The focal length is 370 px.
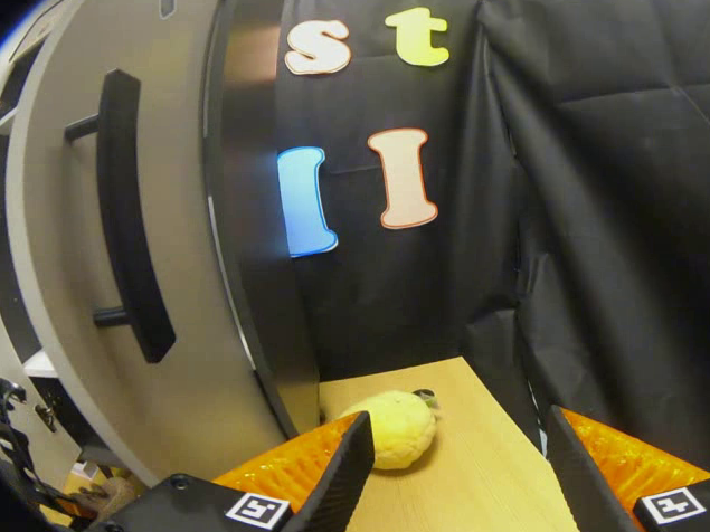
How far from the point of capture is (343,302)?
1.026 metres

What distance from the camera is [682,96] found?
0.328 meters

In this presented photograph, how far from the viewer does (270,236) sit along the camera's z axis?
1.724 ft

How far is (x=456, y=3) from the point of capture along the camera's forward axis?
88.0 cm

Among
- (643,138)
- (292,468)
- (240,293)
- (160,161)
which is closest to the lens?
(292,468)

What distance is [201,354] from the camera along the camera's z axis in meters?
0.283

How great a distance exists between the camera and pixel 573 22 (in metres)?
0.524

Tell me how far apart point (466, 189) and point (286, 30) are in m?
0.794

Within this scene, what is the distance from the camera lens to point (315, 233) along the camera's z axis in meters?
0.924

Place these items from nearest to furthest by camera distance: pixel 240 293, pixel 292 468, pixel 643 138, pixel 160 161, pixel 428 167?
pixel 292 468
pixel 160 161
pixel 240 293
pixel 643 138
pixel 428 167

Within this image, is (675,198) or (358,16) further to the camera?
(358,16)

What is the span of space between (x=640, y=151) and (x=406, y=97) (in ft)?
2.215

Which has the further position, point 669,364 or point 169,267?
point 669,364

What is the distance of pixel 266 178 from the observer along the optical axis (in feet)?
1.725

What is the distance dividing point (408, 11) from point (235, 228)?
1038 millimetres

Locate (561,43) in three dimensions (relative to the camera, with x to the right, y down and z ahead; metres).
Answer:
(0.427, -0.606, 0.579)

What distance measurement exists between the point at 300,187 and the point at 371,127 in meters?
0.276

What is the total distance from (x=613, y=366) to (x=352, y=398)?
61.8cm

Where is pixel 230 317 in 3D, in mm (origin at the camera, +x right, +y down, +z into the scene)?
(-135, 60, 365)

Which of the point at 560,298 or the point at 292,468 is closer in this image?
the point at 292,468

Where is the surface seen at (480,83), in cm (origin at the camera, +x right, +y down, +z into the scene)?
(34.5, -64.8, 92.8)

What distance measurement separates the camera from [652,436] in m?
0.491

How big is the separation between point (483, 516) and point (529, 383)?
623 millimetres
